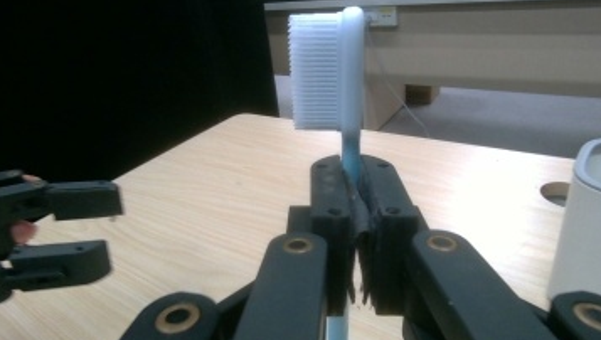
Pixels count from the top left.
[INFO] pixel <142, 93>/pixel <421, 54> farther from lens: Pixel <421, 54>.
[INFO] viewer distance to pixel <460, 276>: 0.06 m.
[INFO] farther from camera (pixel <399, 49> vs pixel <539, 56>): Pixel <399, 49>.
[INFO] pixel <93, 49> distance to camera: 1.14 m.
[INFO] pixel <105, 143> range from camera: 1.24 m.
